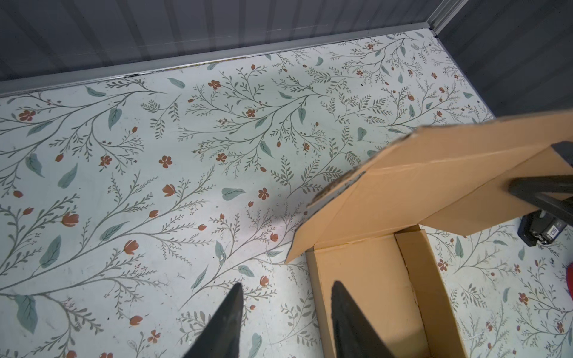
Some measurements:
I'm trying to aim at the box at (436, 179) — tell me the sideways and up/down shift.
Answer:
12.4 centimetres to the right / 1.3 centimetres up
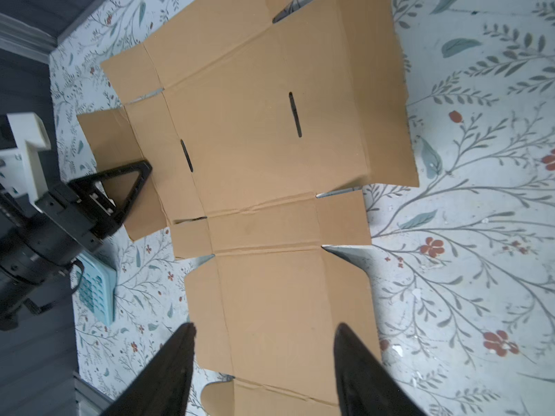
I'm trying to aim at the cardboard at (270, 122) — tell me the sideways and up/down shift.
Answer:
0.3 centimetres to the right / 5.1 centimetres up
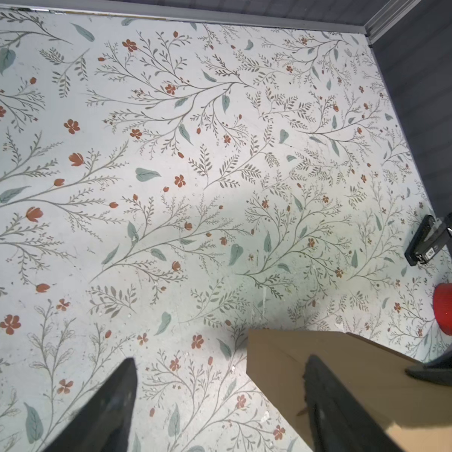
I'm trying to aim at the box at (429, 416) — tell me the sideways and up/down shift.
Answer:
12.3 centimetres to the right / 7.2 centimetres down
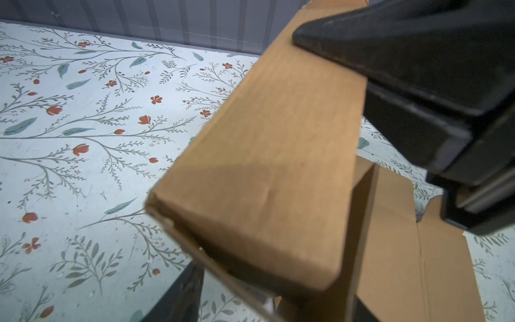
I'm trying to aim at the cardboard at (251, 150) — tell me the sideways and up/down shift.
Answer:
0.2 centimetres to the left / 6.5 centimetres up
